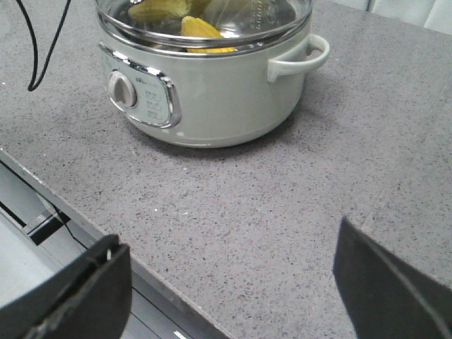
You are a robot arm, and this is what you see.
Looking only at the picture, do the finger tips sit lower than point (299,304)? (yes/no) No.
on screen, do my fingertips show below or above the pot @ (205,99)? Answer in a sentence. In the photo, the fingertips are below the pot @ (205,99).
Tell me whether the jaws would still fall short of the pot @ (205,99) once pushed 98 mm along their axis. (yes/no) Yes
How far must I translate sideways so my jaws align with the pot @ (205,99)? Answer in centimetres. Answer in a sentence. With respect to the gripper tips, the lateral displacement of the pot @ (205,99) is 2.3 cm to the left.
